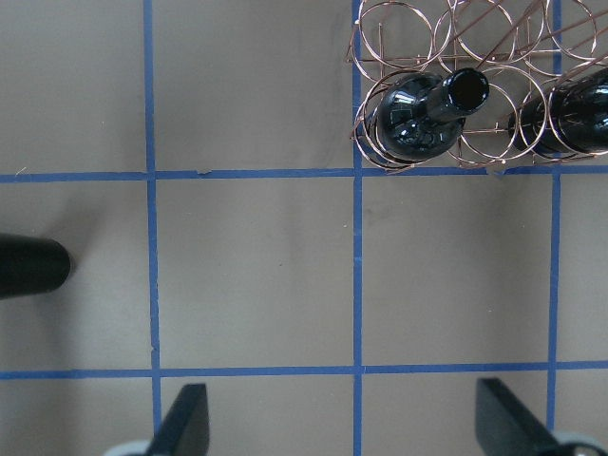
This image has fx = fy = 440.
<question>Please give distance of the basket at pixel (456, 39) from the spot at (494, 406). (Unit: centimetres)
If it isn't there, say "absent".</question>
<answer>48.5 cm.</answer>
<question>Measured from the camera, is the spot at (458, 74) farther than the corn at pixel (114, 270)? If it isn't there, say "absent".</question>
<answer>absent</answer>
